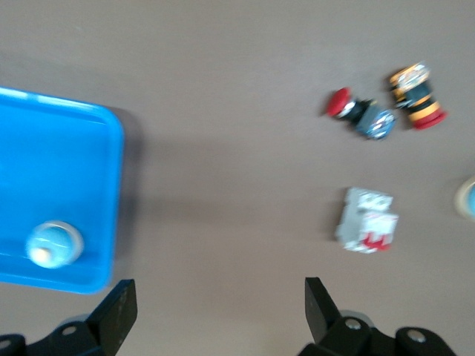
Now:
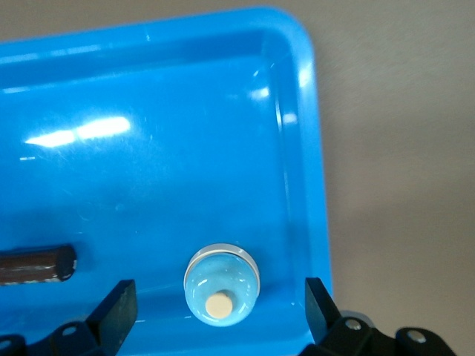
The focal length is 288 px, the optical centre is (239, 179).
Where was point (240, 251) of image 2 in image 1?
[70, 228]
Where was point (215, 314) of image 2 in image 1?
[38, 259]
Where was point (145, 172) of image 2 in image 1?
[22, 169]
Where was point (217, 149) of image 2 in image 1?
[68, 168]
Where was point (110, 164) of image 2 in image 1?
[1, 158]
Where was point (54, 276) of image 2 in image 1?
out of view
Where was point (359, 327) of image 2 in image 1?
on the gripper
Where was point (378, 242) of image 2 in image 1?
[154, 244]
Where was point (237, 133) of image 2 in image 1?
[81, 162]
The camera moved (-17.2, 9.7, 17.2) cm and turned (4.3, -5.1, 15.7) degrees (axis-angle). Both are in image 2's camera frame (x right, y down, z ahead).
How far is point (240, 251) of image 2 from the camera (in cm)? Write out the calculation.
Same point in image 1: (70, 228)
Lens distortion: small
Without the rotation = (70, 228) rotated by (-4.3, 5.1, -15.7) degrees = (121, 287)
Parallax in x = 121 - 240 = -119 px
Pixels from centre = 121 - 239 = -118 px
Depth = (focal length · move right - pixels from centre · move ahead) / parallax = (288 · (-17.2) - (-118) · 17.2) / (-119) = (-4953.6 - (-2029.6)) / (-119) = -2924 / (-119) = 24.6 cm
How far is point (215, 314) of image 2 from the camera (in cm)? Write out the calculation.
Same point in image 1: (38, 259)
Lens distortion: small
Without the rotation = (38, 259) rotated by (-4.3, 5.1, -15.7) degrees = (99, 325)
Parallax in x = 99 - 215 = -116 px
Pixels from centre = 99 - 239 = -140 px
Depth = (focal length · move right - pixels from centre · move ahead) / parallax = (288 · (-17.2) - (-140) · 17.2) / (-116) = (-4953.6 - (-2408)) / (-116) = -2545.6 / (-116) = 21.9 cm
